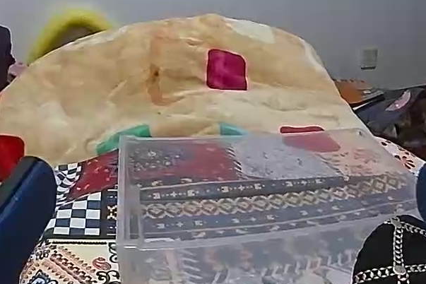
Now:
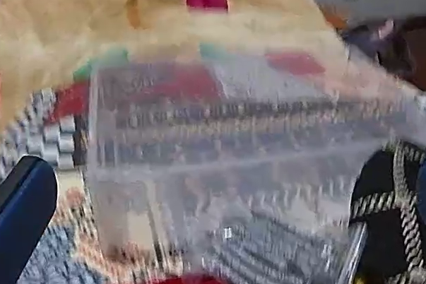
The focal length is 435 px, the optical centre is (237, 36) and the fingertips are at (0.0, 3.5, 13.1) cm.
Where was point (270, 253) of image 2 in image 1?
out of view
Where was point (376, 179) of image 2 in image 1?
[377, 250]
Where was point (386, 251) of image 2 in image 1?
out of view
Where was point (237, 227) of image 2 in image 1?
out of view
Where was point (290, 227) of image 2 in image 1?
out of view
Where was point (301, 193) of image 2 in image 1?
[311, 265]
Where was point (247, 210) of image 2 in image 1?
[260, 280]
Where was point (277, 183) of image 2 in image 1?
[289, 256]
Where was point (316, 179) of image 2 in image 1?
[325, 252]
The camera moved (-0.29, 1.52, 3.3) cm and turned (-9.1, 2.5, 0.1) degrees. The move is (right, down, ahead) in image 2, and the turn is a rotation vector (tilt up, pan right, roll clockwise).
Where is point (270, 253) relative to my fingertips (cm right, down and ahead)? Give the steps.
Match in image 1: out of view, so can't triangulate
Depth by eye ≈ 20.6 cm
Right of the camera ≈ 1.8 cm
Down from the camera ≈ 11.3 cm
Offset = (right, down, depth) − fingertips = (1.8, 11.3, 20.6) − (0.0, 3.5, 13.1) = (1.8, 7.8, 7.5) cm
Between the fingers? no
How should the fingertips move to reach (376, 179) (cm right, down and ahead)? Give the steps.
Match in image 1: (377, 250)
Lens distortion: too large to triangulate
Depth by eye ≈ 23.9 cm
Right of the camera ≈ 8.3 cm
Down from the camera ≈ 8.4 cm
Offset = (right, down, depth) − fingertips = (8.3, 8.4, 23.9) − (0.0, 3.5, 13.1) = (8.3, 4.9, 10.8) cm
Between the fingers? no
